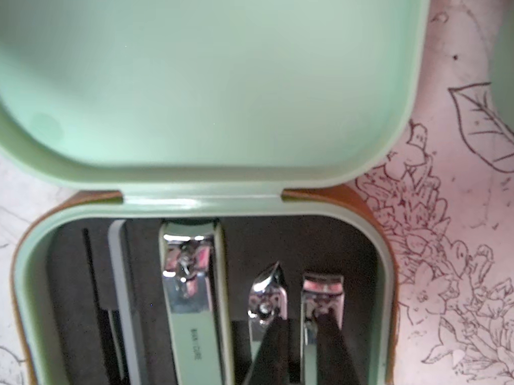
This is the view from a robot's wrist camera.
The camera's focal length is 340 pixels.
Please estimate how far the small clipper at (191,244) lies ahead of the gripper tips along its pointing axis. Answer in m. 0.013 m
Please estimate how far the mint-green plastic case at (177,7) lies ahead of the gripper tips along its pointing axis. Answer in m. 0.020 m
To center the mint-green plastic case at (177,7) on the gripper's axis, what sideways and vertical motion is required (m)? 0.030 m to the left and 0.079 m up
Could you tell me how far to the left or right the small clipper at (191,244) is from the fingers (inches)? 1.3 in to the left
